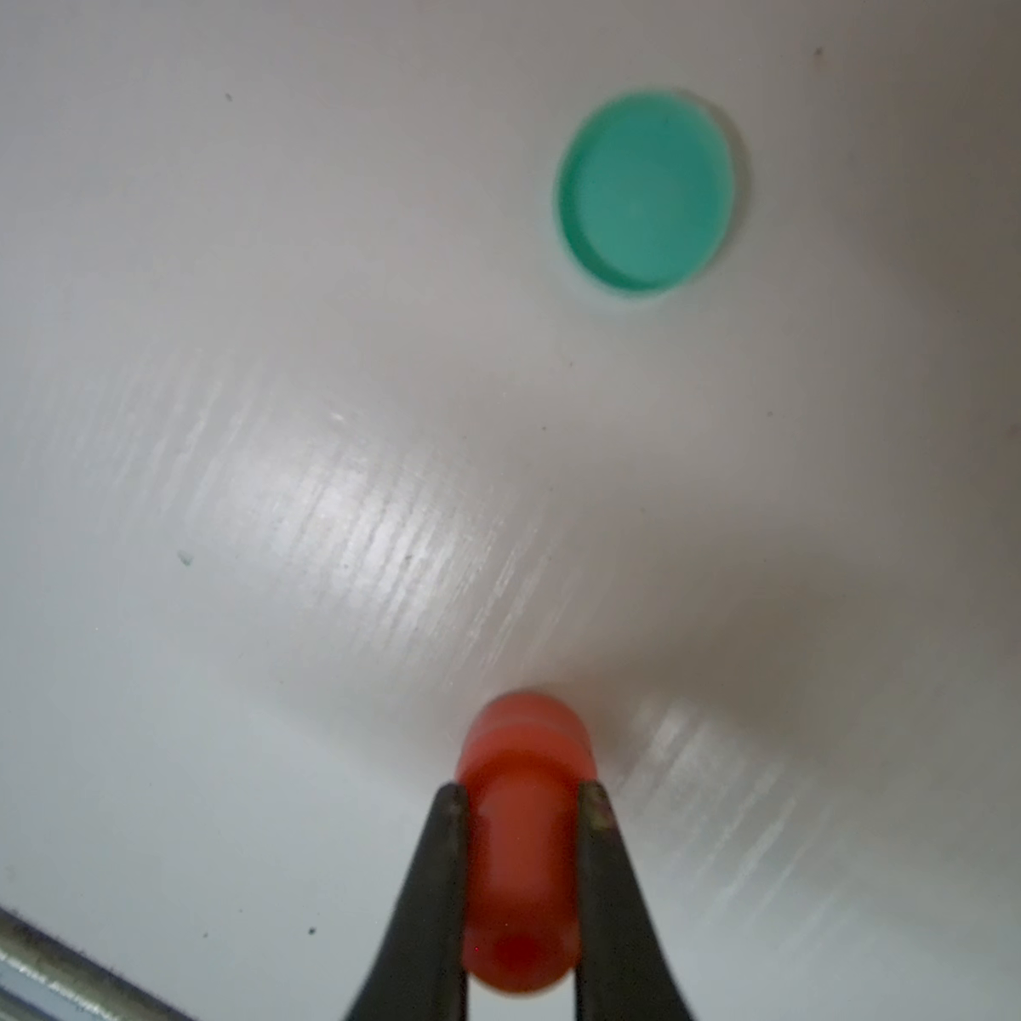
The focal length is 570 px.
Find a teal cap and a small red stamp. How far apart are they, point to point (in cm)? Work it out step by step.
Teal cap: at (648, 189), depth ≈ 8.9 cm
Small red stamp: at (522, 841), depth ≈ 7.7 cm
Difference across the image ≈ 9.0 cm
Depth difference = 8.9 - 7.7 = 1.2 cm
Distance = √(difference across the image² + depth difference²) = √(9.0² + 1.2²) = 9.1 cm
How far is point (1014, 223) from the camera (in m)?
0.087
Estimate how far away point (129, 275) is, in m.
0.097
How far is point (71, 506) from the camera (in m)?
0.107
